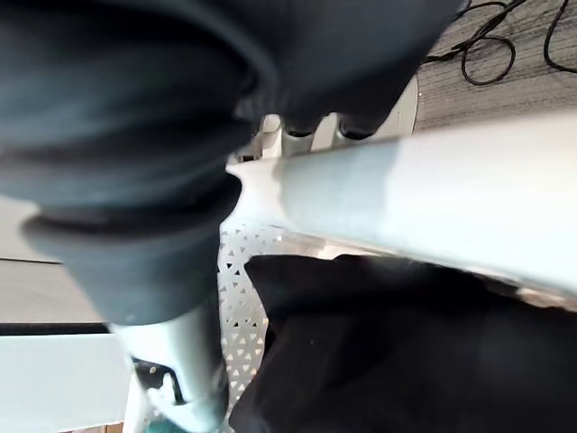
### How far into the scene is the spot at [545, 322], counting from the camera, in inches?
About 3.6 in.

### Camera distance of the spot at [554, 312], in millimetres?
About 91 mm.

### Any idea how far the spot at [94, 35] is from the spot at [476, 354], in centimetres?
About 13.1 cm.

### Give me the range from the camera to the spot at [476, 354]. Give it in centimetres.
About 9.6 cm.

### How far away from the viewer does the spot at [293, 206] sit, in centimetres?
About 11.4 cm.

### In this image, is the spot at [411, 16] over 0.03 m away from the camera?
Yes.

